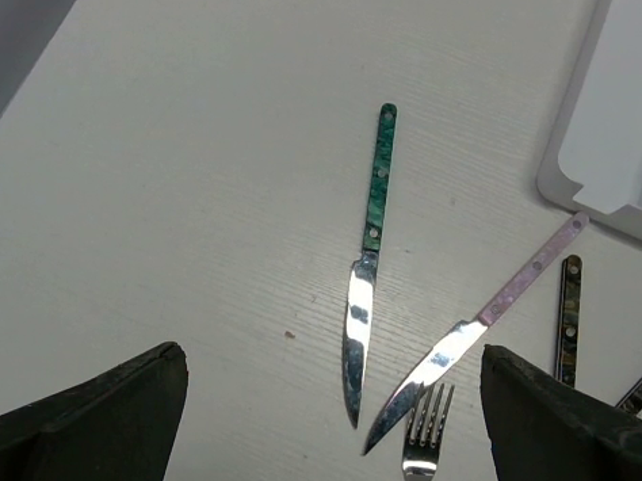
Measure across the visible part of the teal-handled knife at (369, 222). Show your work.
Physical size ≈ 22.4 cm
Edges: (347, 411), (384, 104)
Size in the image = √((384 − 347)² + (411 − 104)²) = 309 px
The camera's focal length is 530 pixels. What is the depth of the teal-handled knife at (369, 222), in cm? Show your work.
Distance from the camera = focal length × physical size ÷ size in the image = 530 × 22.4 ÷ 309 = 38.4 cm
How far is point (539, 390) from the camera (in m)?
0.10
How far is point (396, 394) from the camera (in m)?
0.35
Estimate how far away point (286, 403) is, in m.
0.35
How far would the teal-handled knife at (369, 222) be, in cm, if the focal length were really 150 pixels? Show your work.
Distance from the camera = focal length × physical size ÷ size in the image = 150 × 22.4 ÷ 309 = 10.9 cm
